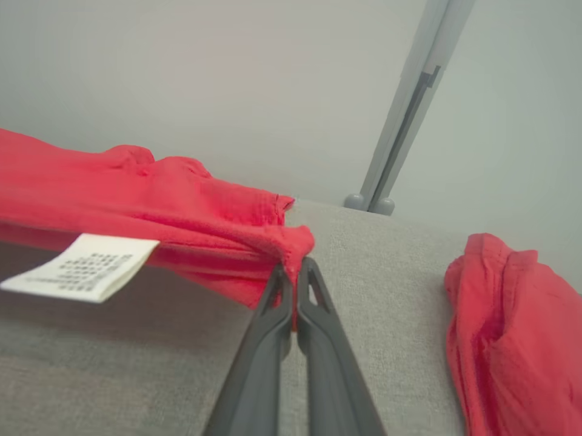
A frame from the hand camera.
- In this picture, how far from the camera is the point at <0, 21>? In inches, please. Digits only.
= 21.0
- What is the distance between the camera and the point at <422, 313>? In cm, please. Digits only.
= 23.9
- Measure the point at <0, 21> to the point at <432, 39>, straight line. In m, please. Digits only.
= 0.756
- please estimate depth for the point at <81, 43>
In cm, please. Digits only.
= 54.7
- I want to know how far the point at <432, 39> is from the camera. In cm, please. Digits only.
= 49.9
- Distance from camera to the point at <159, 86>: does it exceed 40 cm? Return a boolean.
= True
